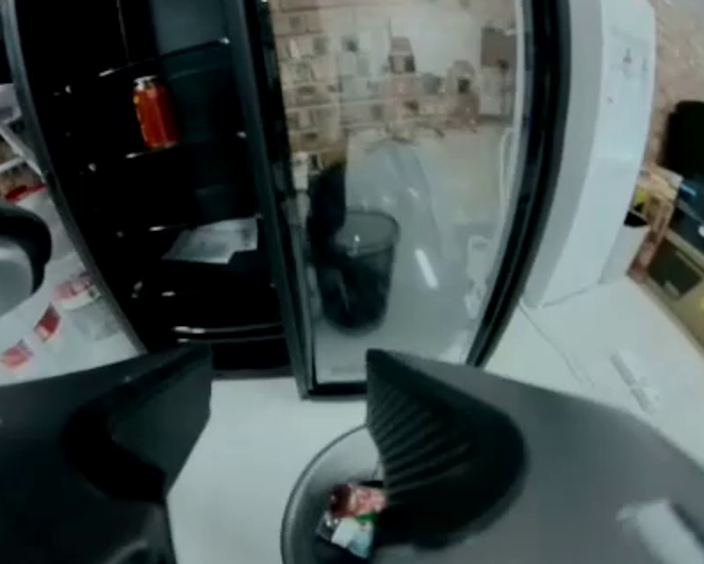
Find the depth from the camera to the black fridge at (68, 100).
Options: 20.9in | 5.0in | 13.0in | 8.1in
8.1in
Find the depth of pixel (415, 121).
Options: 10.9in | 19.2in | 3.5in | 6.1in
10.9in
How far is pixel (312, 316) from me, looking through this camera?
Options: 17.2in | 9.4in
17.2in
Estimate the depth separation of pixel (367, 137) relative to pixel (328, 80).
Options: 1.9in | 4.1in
1.9in
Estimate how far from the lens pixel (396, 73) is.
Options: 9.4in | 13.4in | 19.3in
9.4in
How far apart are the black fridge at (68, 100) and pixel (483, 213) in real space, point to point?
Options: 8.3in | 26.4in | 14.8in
26.4in
